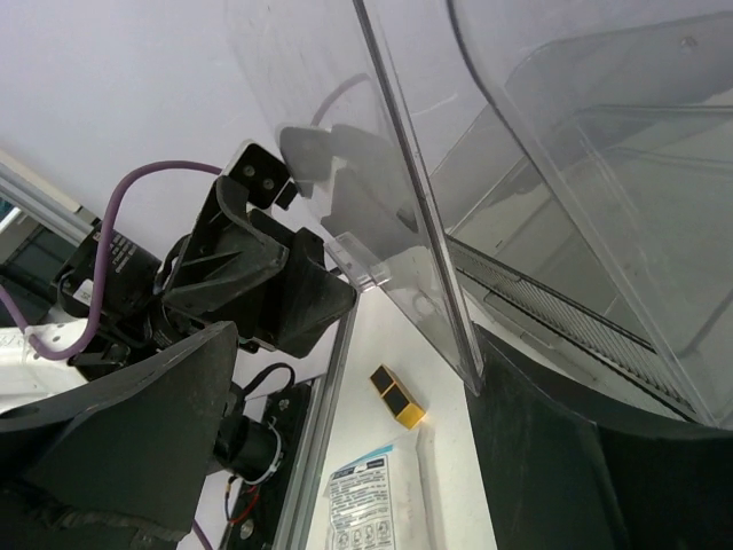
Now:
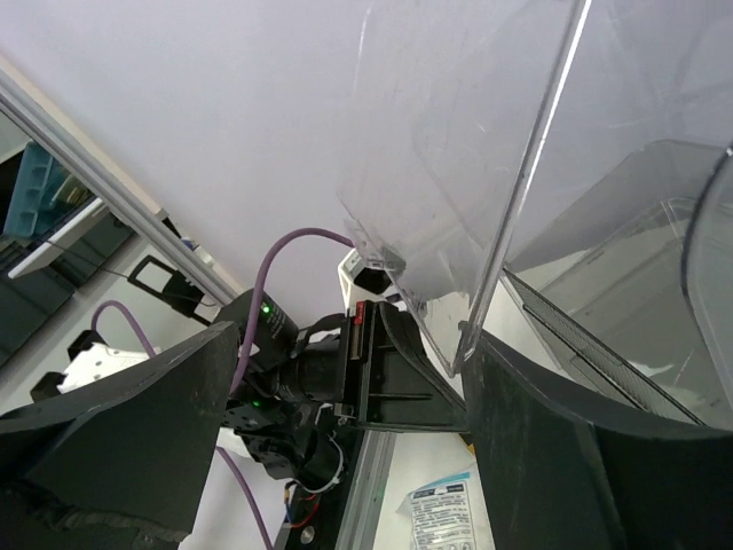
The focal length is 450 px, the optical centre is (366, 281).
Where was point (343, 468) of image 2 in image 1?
[281, 454]
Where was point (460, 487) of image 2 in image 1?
[381, 462]
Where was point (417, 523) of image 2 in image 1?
[334, 505]
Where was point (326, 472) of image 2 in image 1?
[265, 461]
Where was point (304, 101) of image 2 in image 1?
[190, 65]
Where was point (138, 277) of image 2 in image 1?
hidden
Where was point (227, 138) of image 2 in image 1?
[123, 118]
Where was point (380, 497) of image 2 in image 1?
[318, 481]
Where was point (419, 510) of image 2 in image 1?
[337, 491]
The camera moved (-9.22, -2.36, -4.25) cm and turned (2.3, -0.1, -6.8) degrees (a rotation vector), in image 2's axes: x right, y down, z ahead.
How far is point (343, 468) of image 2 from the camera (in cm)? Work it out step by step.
Same point in image 1: (281, 454)
Lens distortion: small
Without the rotation = (281, 454) rotated by (-2.3, 0.1, 6.8) degrees = (259, 463)
Shift in x = 259 − 343 = -84 px
Pixels from centre = 259 − 366 = -107 px
Depth = (focal length × move right − pixels from centre × move ahead) / shift = (450 × (-9.22) − (-107) × (-4.25)) / (-84) = (-4149 − 454.75) / (-84) = -4603.75 / (-84) = 54.8 cm
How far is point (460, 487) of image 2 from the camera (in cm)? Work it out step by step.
Same point in image 1: (381, 462)
Lens distortion: small
Without the rotation = (381, 462) rotated by (-2.3, 0.1, 6.8) degrees = (359, 484)
Shift in x = 359 − 460 = -101 px
Pixels from centre = 359 − 366 = -7 px
Depth = (focal length × move right − pixels from centre × move ahead) / shift = (450 × (-9.22) − (-7) × (-4.25)) / (-101) = (-4149 − 29.75) / (-101) = -4178.75 / (-101) = 41.4 cm
